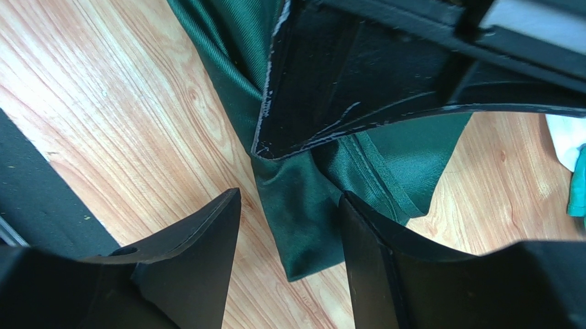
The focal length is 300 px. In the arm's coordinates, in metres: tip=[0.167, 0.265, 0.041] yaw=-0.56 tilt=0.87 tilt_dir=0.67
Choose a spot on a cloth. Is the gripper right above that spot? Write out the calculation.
Cloth: pixel (383, 162)
Going straight down, the gripper lands at: (273, 190)
Error right in the image ~ 0.074 m
Error up in the image ~ 0.013 m
Image right, in the arm's axes = (cos(yaw), sin(yaw)) = (cos(-0.56), sin(-0.56)) = (0.847, -0.531)
Image up, in the arm's axes = (-sin(yaw), cos(yaw)) = (0.531, 0.847)
Move = error right * image right + error up * image up = 0.074 * (0.847, -0.531) + 0.013 * (0.531, 0.847) = (0.070, -0.028) m
Goal = tip + move = (0.167, 0.265) + (0.070, -0.028) = (0.237, 0.237) m
Distance to move = sqrt(0.070**2 + (-0.028)**2) = 0.075 m
Lined up (within 0.02 m)? 0.075 >= 0.02, so no
